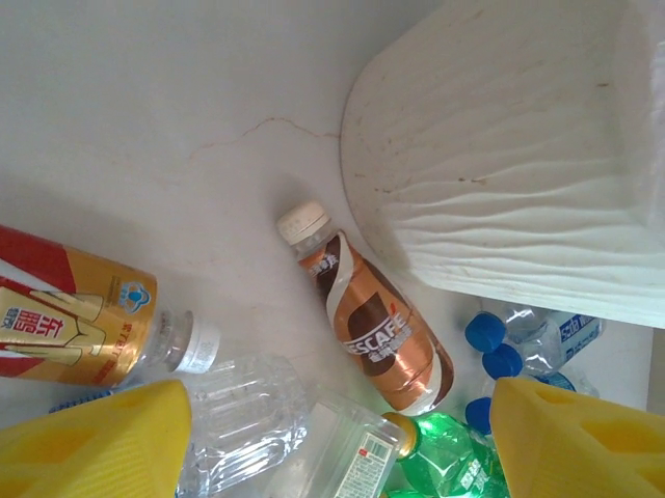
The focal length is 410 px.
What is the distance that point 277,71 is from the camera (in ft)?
0.919

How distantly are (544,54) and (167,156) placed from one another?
0.656 ft

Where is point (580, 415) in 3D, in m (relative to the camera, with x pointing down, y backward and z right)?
(0.030, -0.071, 0.044)

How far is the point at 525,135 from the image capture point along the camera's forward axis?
0.177 metres

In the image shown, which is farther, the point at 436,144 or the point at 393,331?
the point at 393,331

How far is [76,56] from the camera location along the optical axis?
0.705ft

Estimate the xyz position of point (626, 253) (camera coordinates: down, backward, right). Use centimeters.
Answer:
(0.2, -16.4, 11.9)

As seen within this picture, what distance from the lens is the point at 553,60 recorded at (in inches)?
6.32

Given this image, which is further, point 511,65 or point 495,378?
point 495,378

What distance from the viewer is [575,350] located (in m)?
0.395

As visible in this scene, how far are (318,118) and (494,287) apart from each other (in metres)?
0.169

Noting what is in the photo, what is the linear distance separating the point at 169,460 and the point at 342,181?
24.8 cm

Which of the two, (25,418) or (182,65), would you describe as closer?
(25,418)

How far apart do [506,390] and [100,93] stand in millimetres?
241

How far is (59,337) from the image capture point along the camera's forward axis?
16.3 cm

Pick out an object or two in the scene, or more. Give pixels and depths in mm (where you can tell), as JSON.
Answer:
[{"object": "clear bottle", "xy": [244, 415]}, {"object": "red-and-gold bottle", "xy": [73, 322], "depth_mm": 165}, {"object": "brown bottle", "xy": [379, 333], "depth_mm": 267}]

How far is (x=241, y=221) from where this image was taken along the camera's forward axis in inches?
10.43

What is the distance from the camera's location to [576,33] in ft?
0.494
